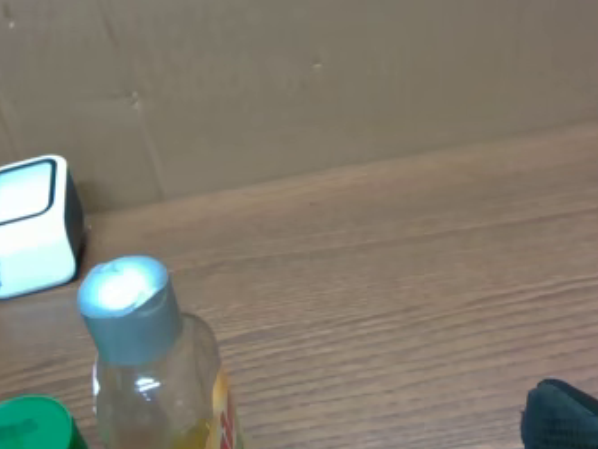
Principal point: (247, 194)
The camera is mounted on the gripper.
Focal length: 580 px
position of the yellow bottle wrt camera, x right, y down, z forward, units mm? (-27, 72, 194)
